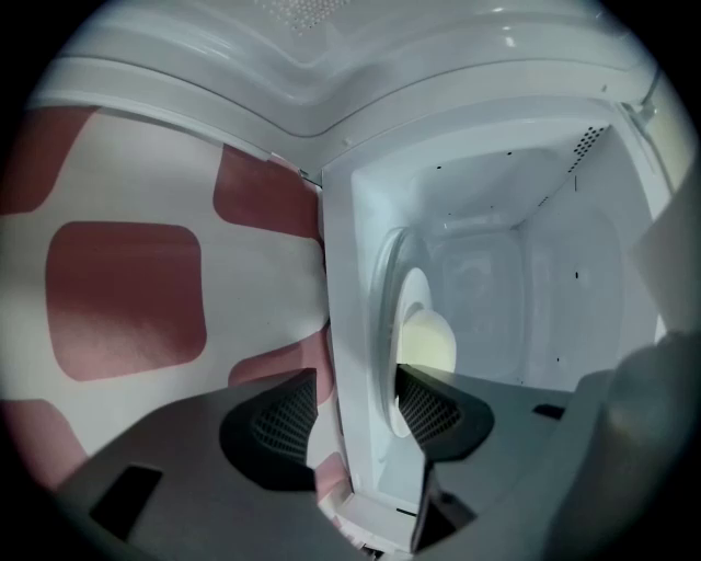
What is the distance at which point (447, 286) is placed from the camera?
0.288 metres

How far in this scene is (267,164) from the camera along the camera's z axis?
0.096 m

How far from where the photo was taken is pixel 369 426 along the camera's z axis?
0.329 ft

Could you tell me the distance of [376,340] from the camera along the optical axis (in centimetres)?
10.8

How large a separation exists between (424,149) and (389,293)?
9.8 cm

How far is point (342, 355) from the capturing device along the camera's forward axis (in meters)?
0.109

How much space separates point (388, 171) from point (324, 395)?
0.182 metres

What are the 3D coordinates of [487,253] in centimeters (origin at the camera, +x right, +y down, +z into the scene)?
(24.1, -5.5, 24.2)

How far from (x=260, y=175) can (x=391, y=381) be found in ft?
0.568

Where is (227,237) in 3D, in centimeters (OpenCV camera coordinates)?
(-7.1, -2.7, 7.9)

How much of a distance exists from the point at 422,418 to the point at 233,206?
153 millimetres

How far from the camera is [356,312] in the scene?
4.06 inches

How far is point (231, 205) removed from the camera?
80 millimetres

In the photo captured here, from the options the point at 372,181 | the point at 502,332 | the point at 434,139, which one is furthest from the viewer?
the point at 502,332

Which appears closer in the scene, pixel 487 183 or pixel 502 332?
pixel 487 183

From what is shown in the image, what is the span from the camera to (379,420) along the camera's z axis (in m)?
0.109

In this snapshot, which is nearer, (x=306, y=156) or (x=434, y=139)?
(x=434, y=139)

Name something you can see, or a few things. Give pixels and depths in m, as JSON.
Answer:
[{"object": "open microwave", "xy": [494, 218], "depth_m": 0.203}]
